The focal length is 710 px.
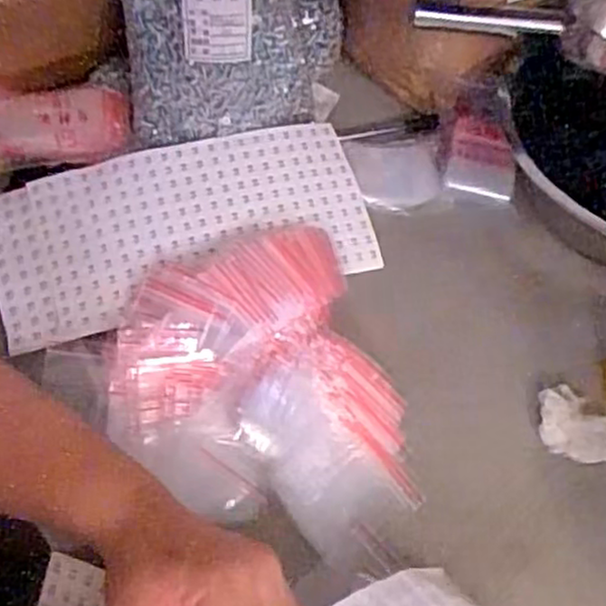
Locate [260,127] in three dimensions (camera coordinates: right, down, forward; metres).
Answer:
(-0.031, -0.128, 0.537)

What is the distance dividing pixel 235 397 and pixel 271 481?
5.7 centimetres

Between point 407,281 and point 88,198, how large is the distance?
232 mm

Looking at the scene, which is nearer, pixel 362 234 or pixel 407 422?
pixel 407 422

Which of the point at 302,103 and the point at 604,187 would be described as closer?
the point at 604,187

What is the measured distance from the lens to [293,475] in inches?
16.33

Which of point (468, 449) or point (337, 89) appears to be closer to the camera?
point (468, 449)

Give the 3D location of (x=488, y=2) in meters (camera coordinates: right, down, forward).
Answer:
(0.130, -0.210, 0.519)

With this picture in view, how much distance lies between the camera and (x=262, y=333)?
1.481ft

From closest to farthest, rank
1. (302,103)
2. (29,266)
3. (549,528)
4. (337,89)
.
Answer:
(549,528)
(29,266)
(302,103)
(337,89)

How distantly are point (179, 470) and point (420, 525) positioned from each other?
14.8cm

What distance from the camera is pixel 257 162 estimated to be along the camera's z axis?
1.725 feet

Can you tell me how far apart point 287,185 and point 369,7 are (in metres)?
0.163

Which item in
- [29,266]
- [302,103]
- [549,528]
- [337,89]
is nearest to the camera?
[549,528]

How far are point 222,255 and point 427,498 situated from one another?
205 millimetres

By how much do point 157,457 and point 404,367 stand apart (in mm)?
174

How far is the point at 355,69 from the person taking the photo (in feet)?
2.047

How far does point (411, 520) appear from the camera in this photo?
422mm

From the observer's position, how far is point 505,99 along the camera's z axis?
0.560 meters

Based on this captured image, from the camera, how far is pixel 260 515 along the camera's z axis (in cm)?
40.8

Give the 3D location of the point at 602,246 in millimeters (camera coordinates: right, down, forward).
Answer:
(217, -40, 523)

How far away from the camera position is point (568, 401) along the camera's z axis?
0.467 metres

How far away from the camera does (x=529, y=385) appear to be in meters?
0.477
